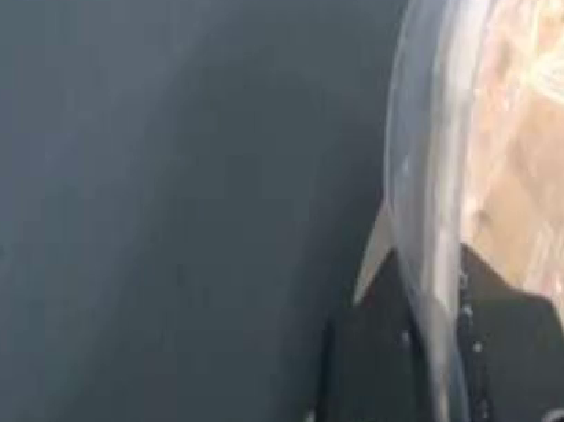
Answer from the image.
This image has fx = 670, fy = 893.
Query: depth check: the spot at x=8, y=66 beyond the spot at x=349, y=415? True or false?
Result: True
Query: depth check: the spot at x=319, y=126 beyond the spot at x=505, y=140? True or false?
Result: True
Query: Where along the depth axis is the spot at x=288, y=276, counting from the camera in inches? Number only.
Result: 7.2
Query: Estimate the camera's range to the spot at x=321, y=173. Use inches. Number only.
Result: 8.2
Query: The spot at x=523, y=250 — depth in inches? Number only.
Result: 7.2
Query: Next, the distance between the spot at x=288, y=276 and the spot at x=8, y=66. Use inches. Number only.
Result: 3.0
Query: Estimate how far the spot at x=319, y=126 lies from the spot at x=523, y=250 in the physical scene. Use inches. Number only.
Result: 2.8
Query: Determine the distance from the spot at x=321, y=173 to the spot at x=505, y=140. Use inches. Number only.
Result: 2.2
